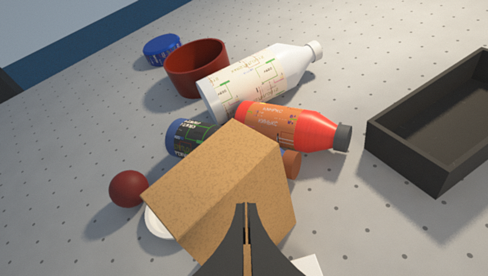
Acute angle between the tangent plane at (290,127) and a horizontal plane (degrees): 40 deg
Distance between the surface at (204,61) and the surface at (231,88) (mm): 197 millimeters
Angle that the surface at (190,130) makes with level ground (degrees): 8 deg
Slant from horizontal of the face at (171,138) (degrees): 41 deg
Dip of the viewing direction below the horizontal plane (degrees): 44 deg
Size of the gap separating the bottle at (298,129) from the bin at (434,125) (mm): 14 millimeters
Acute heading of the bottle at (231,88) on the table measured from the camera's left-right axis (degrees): 26 deg
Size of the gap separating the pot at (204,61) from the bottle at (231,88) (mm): 31 millimeters
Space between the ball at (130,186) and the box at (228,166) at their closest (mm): 102 millimeters
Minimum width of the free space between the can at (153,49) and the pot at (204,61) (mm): 68 millimeters
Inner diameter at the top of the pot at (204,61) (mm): 103 millimeters
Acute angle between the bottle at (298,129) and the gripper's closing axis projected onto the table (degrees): 29 deg
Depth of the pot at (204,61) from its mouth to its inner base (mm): 51 millimeters
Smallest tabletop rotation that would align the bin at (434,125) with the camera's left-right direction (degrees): 30 deg
